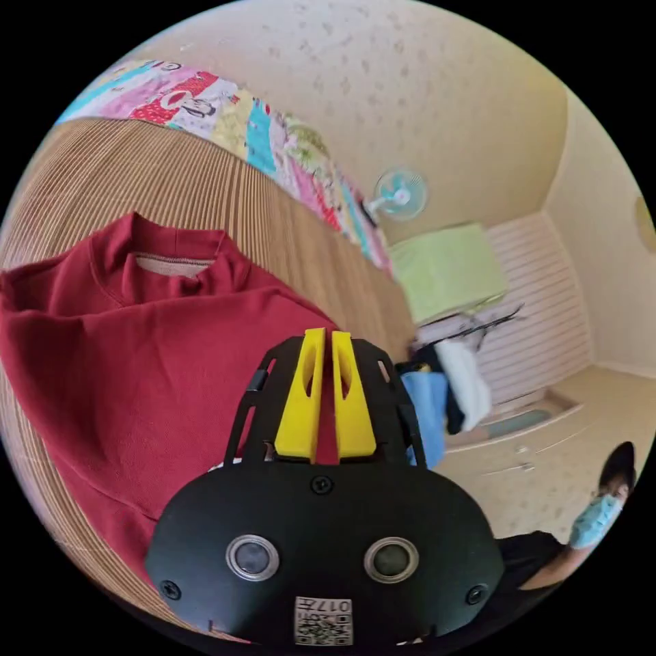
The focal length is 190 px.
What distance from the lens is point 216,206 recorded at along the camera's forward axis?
0.776 ft

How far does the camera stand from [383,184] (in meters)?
1.036

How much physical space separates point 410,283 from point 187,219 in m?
2.065

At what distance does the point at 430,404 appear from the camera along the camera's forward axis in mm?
563

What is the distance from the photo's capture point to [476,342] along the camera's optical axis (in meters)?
1.959

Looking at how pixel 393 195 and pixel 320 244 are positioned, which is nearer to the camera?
pixel 320 244

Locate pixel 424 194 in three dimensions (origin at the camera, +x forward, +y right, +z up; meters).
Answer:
(1.003, 0.623, 0.937)

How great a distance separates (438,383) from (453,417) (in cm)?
16.6

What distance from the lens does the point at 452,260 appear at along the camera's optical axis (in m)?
1.779

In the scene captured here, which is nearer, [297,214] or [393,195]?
[297,214]

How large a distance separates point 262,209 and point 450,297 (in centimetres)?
201.5

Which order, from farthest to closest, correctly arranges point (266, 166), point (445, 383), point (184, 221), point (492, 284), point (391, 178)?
point (492, 284), point (391, 178), point (445, 383), point (266, 166), point (184, 221)

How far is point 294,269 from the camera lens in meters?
0.392

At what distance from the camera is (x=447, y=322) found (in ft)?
6.614

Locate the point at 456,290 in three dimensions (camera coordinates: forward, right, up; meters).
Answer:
(1.763, 1.324, 0.457)

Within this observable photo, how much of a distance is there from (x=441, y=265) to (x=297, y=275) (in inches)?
78.65

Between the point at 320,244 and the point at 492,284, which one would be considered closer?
the point at 320,244

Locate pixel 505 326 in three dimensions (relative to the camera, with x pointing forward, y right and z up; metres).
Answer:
(1.909, 2.270, 0.091)

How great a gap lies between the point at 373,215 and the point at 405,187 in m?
0.325

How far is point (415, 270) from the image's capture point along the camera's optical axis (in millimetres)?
1914

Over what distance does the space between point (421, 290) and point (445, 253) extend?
52.3 cm

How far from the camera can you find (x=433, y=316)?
1883 mm

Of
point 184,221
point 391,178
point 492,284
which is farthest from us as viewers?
point 492,284
